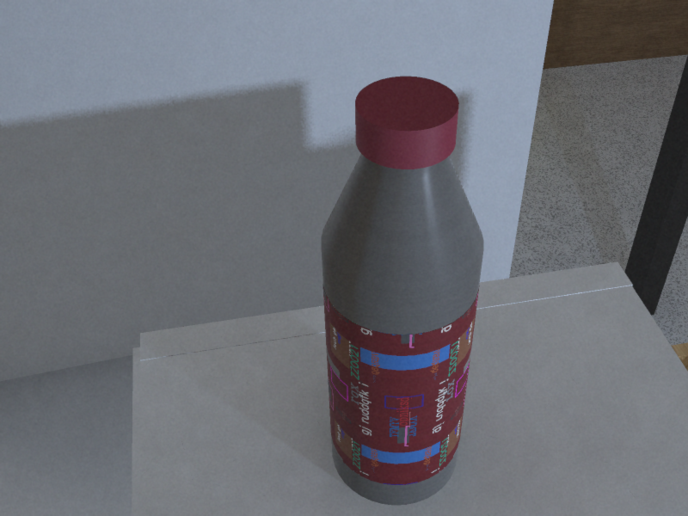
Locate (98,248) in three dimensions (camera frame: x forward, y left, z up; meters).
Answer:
(0.677, 0.206, 0.008)

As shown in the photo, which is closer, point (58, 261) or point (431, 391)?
point (431, 391)

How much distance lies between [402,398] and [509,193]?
1.646 ft

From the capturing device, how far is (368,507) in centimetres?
32.9

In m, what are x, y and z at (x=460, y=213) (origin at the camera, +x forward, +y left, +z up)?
(0.249, -0.036, 0.014)

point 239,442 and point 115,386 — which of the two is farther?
point 115,386

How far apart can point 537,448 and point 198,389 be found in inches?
6.11

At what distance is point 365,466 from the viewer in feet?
1.036

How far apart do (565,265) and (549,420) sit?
1.692 metres

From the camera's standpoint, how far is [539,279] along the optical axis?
42.5cm

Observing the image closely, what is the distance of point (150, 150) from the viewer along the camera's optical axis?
62.8 centimetres

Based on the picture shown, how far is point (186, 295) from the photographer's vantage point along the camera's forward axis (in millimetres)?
735

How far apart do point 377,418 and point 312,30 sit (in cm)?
38.0

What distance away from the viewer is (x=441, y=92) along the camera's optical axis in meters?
0.237

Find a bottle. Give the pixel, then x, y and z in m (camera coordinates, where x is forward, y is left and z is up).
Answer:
(400, 295), at (0.248, -0.017, -0.012)

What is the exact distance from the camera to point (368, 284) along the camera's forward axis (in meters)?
0.250

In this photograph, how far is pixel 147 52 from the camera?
0.575 meters

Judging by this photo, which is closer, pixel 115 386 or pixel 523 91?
pixel 523 91
